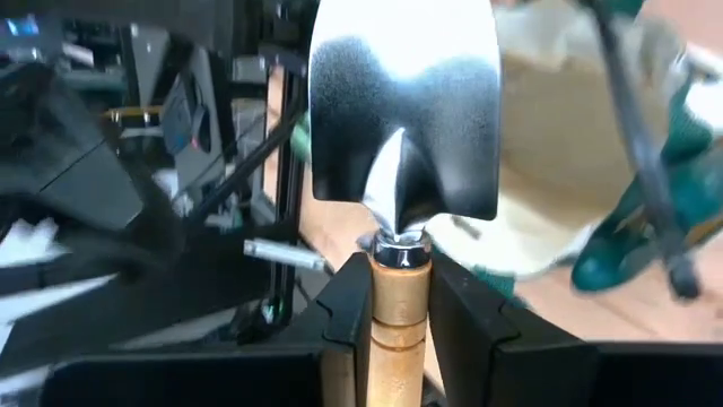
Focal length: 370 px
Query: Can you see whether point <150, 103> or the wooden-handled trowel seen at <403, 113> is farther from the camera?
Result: Point <150, 103>.
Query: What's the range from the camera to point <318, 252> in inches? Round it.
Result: 27 in.
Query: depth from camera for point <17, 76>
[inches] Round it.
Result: 6 in.
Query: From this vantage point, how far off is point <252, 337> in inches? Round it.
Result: 32 in.
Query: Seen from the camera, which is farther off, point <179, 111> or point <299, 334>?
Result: Point <179, 111>.
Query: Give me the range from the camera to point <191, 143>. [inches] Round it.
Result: 42 in.
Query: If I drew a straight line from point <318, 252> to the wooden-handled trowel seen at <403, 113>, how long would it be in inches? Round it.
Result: 24 in.
